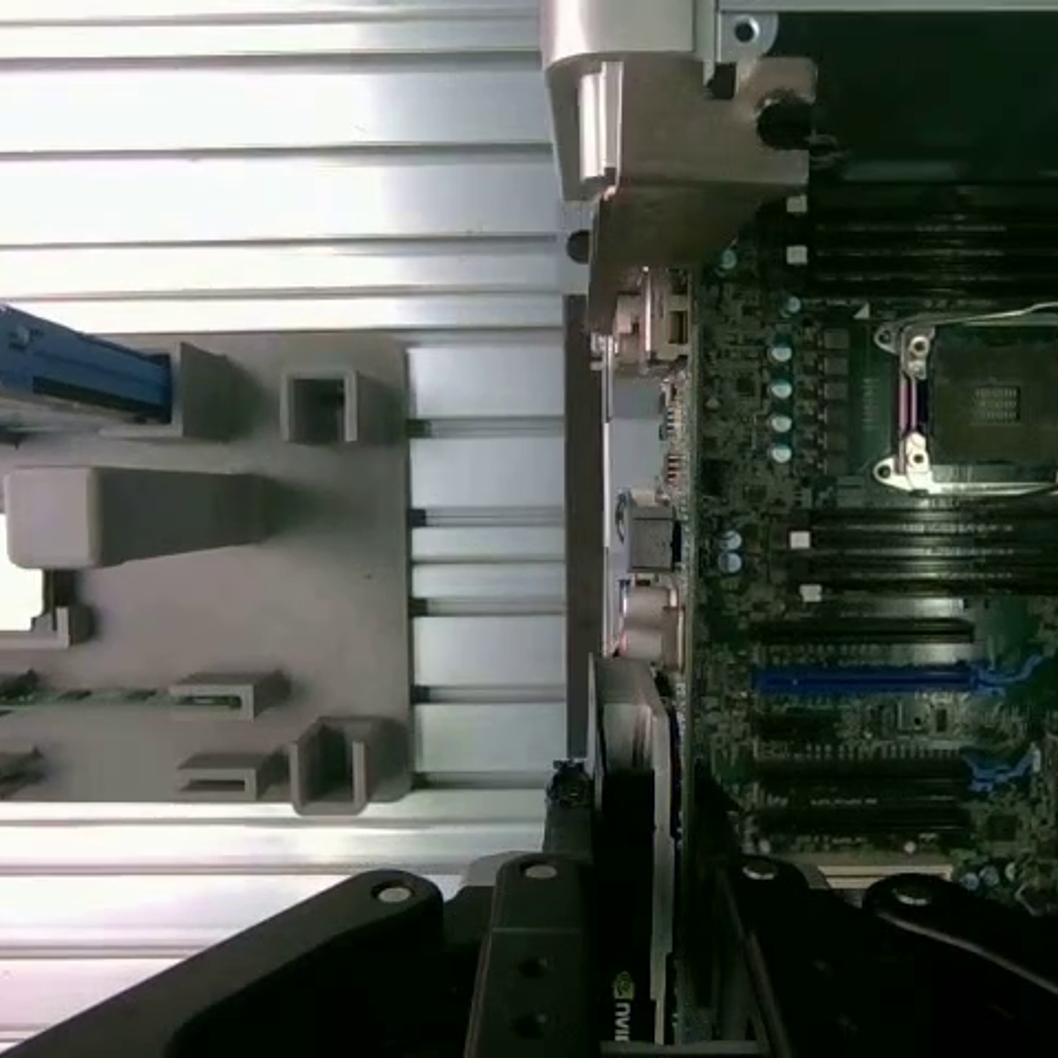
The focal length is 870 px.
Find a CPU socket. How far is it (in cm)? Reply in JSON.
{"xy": [990, 395], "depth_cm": 36.0}
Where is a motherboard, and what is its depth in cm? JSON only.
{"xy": [981, 483], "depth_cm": 36.3}
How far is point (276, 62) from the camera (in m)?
0.376
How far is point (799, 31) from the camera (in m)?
0.221
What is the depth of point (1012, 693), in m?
0.369
